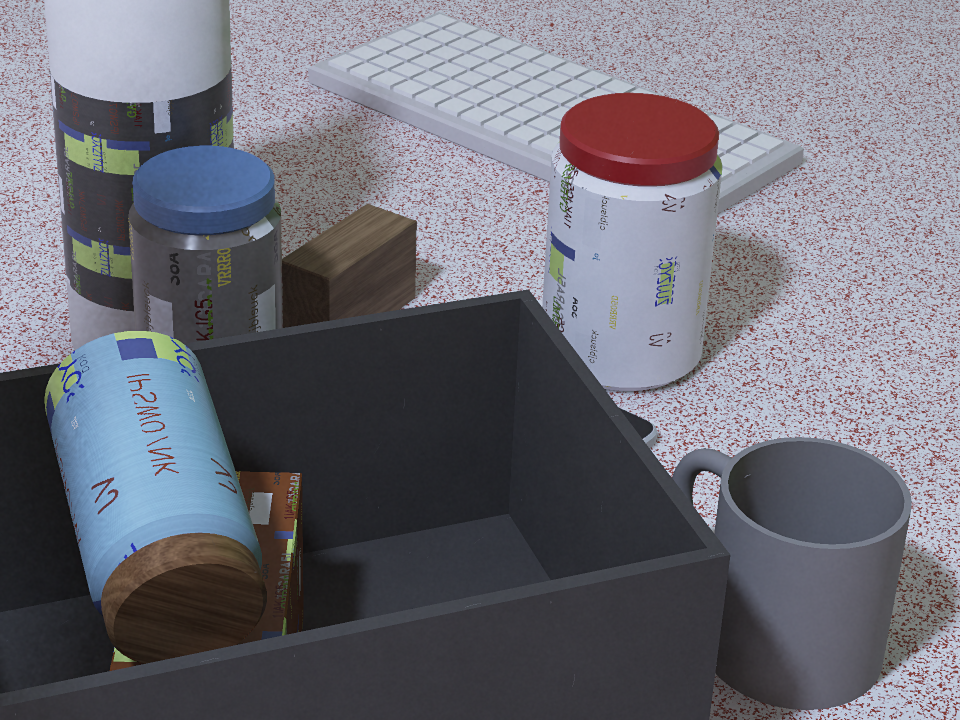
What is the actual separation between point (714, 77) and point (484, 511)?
1.749 feet

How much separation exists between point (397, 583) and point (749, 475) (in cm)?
16.4

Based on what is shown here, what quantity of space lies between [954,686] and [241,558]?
0.332m

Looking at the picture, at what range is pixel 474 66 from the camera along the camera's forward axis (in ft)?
4.468

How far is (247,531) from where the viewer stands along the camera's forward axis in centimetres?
74.4

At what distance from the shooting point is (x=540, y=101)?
1.319 metres

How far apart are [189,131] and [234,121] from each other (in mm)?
324

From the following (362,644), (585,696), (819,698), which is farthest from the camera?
(819,698)

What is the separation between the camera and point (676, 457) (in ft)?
3.344

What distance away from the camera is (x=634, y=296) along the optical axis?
103.1 cm

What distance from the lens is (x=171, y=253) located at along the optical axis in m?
0.952

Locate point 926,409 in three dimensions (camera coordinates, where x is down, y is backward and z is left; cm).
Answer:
(2.5, -106.4, -22.9)

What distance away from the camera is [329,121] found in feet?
4.337

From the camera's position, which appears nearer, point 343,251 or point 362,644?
point 362,644

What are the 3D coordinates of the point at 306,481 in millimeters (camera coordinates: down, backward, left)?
(54, -918, 77)

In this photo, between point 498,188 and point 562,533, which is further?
point 498,188

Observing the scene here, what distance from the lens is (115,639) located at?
2.396ft

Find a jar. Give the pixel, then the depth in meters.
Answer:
(205, 245), 0.950 meters
